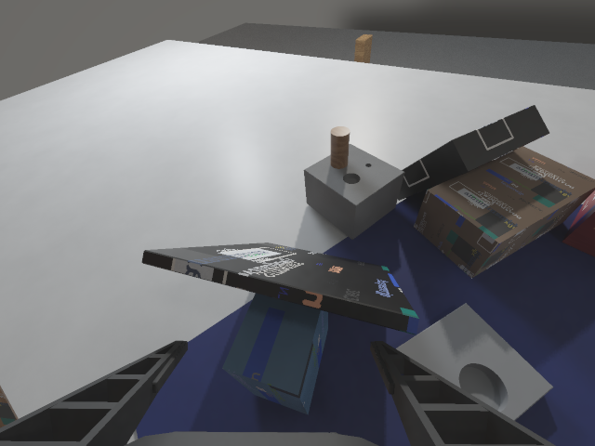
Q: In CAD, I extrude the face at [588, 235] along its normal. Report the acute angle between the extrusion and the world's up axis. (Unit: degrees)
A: 90
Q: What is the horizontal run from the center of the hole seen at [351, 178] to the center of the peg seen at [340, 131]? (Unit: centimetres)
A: 2.7
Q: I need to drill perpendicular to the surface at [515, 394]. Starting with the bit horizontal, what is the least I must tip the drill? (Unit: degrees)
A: 90
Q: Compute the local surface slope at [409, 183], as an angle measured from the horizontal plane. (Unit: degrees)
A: 90
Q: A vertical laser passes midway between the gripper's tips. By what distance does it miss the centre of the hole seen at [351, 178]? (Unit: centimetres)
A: 17.7
